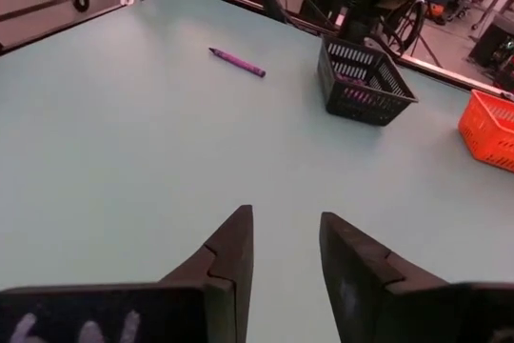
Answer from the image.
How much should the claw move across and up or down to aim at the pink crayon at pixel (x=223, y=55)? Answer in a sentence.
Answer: To line the gripper up with the pink crayon at pixel (x=223, y=55), it should move 6.2 cm left and 5.8 cm up.
